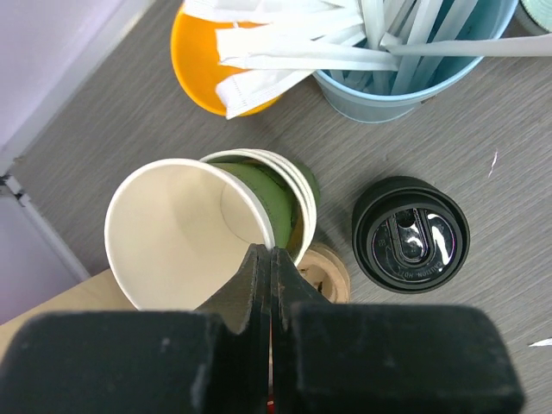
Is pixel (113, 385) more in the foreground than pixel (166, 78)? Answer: Yes.
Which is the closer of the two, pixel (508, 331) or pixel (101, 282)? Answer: Pixel (508, 331).
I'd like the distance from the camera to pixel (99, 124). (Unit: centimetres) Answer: ~38 centimetres.
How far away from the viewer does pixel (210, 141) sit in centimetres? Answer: ~35 centimetres.
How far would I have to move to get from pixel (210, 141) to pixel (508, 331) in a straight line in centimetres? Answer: ~35 centimetres.
